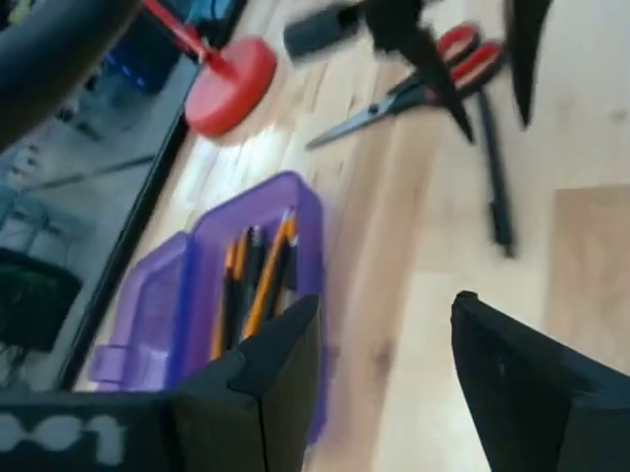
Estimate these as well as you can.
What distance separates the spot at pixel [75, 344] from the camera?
The camera is 51 centimetres from the spot at pixel [75, 344].
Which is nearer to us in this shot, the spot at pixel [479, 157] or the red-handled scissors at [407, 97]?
The nearer one is the spot at pixel [479, 157].
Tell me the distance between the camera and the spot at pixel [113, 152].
It's 338 centimetres away.
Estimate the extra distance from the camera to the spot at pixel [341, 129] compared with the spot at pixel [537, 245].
Depth difference is 16 centimetres.
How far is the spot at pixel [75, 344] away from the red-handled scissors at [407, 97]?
It comes to 46 centimetres.
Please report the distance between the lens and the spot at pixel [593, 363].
Somewhere near 6 centimetres.
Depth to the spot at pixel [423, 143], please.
Depth: 33 centimetres.
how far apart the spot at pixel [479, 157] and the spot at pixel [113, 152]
Around 354 centimetres, point to point.
